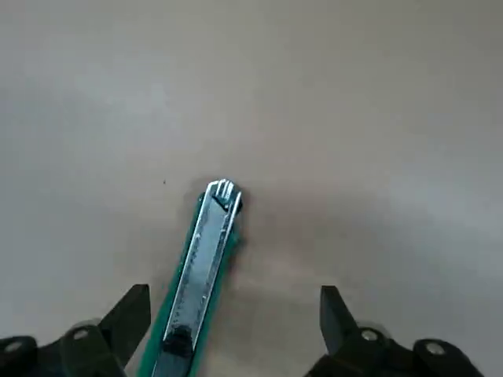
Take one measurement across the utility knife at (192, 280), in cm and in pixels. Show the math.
Actual span ≈ 2.9 cm
Edges: (174, 275), (220, 290)
Apparent span = √((220 − 174)² + (290 − 275)²) = 48 px
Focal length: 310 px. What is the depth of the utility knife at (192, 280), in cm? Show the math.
Distance = focal length × actual span ÷ apparent span = 310 × 2.9 ÷ 48 = 18.7 cm
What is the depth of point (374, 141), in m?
0.192
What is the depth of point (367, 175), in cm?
19.3
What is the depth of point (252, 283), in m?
0.198
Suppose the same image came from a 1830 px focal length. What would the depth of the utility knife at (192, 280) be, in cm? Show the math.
Distance = focal length × actual span ÷ apparent span = 1830 × 2.9 ÷ 48 = 110.6 cm
